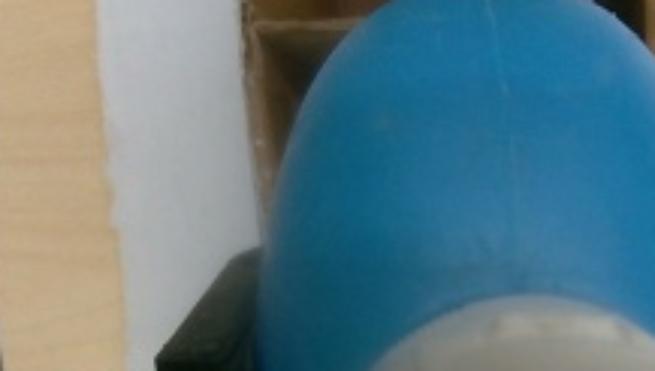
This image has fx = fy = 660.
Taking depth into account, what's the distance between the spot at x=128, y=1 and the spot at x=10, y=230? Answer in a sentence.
I'd say 14.3 cm.

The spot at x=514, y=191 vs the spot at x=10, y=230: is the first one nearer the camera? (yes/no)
Yes

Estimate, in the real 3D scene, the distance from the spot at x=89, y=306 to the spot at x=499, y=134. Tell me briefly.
Around 35.1 cm, point to point.

